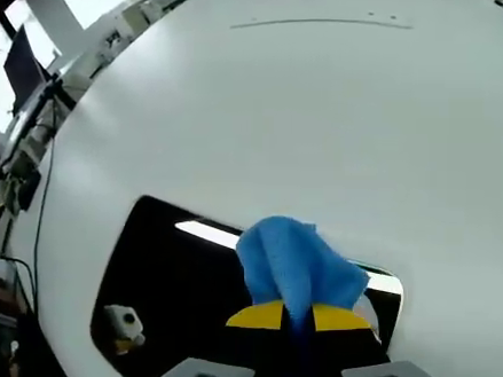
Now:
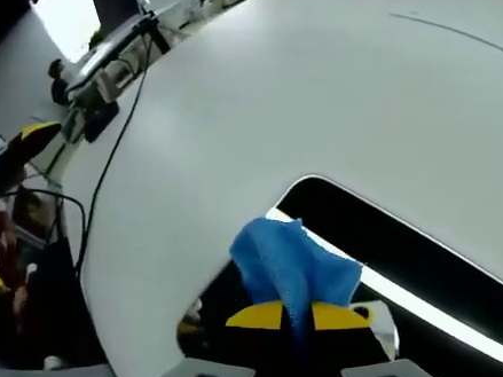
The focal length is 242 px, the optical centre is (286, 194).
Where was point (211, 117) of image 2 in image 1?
[94, 168]
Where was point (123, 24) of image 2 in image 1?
[32, 94]
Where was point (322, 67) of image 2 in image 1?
[164, 101]
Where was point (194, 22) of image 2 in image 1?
[104, 66]
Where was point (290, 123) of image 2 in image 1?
[137, 158]
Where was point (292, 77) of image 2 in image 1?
[144, 117]
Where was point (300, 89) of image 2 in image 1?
[147, 127]
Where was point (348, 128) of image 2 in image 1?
[172, 150]
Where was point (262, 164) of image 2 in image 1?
[121, 196]
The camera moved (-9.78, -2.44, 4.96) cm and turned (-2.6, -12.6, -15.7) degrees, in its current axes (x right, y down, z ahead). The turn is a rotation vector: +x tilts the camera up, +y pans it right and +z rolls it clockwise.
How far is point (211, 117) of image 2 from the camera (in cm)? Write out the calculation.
Match in image 1: (94, 168)
Lens distortion: too large to triangulate
Estimated depth ≈ 25.0 cm
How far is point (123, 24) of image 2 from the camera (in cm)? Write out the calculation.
Match in image 1: (32, 94)
Lens distortion: too large to triangulate
Estimated depth ≈ 44.1 cm
